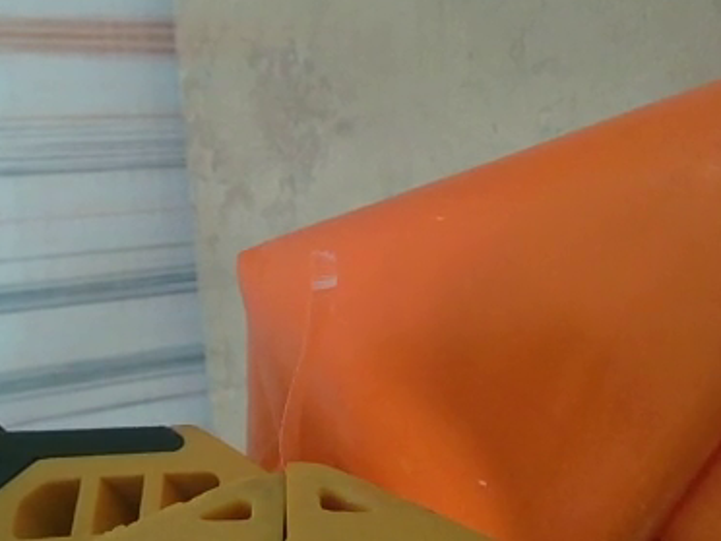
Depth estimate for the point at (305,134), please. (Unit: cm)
45.7 cm
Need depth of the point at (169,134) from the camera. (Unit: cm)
68.6 cm
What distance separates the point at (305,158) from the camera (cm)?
46.1 cm
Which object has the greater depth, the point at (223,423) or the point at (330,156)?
the point at (223,423)
